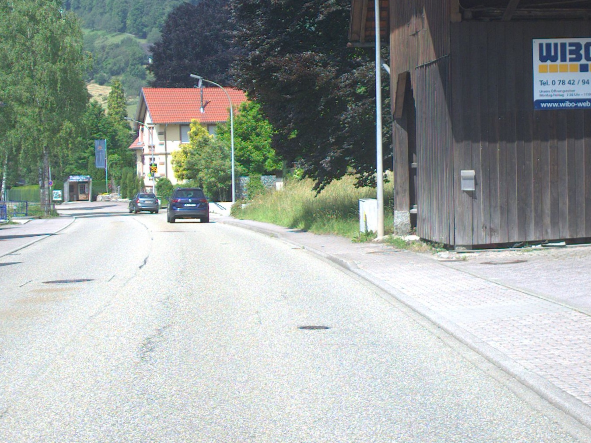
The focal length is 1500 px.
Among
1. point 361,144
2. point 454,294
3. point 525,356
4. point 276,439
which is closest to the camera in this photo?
point 276,439

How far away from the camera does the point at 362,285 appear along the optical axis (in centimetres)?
2196

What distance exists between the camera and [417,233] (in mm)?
34621

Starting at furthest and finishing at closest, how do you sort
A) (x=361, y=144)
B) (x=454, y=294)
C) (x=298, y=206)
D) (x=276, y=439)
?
(x=298, y=206) > (x=361, y=144) > (x=454, y=294) > (x=276, y=439)

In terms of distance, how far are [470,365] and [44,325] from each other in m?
5.45

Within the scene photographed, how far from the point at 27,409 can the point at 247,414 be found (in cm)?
145

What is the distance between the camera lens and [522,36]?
26.8 meters

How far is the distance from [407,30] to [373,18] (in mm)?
1772

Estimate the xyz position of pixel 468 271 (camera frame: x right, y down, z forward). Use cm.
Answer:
(268, 77, 2329)

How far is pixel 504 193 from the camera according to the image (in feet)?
88.4

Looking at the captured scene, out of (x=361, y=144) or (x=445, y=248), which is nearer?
(x=445, y=248)

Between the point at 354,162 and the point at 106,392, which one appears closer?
the point at 106,392

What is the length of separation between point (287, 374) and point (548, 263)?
43.8ft

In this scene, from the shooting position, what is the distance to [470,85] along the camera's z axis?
2678 cm

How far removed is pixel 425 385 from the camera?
1133cm

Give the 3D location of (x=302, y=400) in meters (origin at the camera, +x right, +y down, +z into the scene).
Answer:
(0.05, 1.24, 10.44)

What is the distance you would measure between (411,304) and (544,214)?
869 cm

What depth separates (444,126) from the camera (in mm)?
29055

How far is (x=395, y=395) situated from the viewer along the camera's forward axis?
10.8m

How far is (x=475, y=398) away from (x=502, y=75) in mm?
16761

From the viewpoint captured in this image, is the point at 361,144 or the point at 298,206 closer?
the point at 361,144

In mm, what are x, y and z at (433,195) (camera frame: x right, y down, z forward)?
(2810, -537, 30677)

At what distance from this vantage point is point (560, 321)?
15.3 m
